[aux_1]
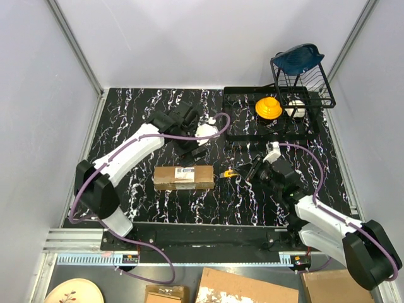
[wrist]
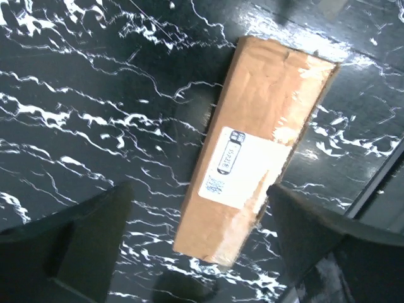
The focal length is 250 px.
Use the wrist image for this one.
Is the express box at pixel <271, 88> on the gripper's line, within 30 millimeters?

No

